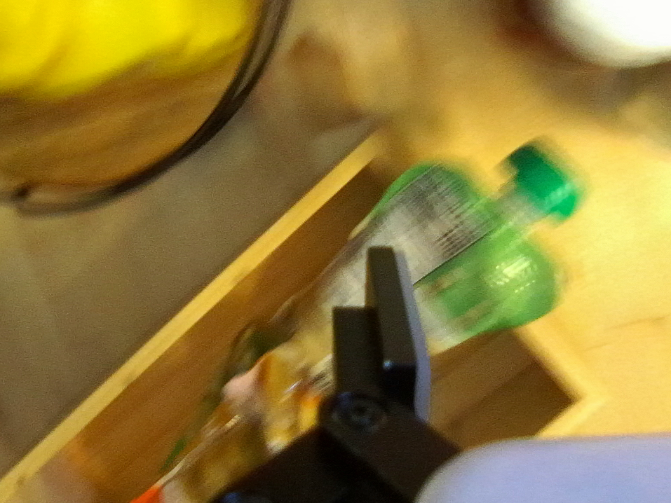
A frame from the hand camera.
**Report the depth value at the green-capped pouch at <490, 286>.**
approximately 28.9 centimetres

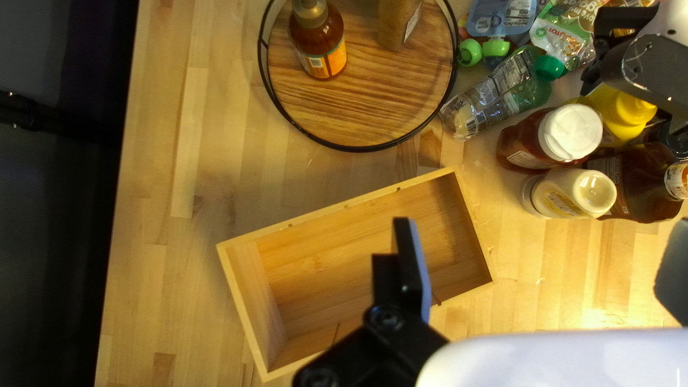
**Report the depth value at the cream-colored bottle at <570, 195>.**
approximately 43.2 centimetres

